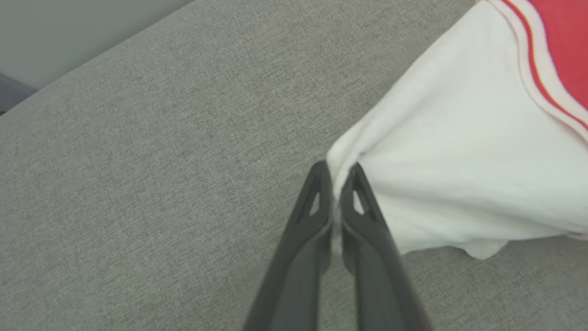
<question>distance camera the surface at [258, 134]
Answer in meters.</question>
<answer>Approx. 0.204 meters.</answer>
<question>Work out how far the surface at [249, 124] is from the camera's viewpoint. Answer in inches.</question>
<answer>Approx. 8.1 inches.</answer>
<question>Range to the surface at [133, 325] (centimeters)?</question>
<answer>Approx. 19.5 centimeters.</answer>
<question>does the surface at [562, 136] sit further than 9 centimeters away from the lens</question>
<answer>Yep.</answer>
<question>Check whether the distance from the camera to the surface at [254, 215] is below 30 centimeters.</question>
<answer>Yep.</answer>
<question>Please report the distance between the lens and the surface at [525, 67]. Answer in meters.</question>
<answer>Approx. 0.135 meters.</answer>
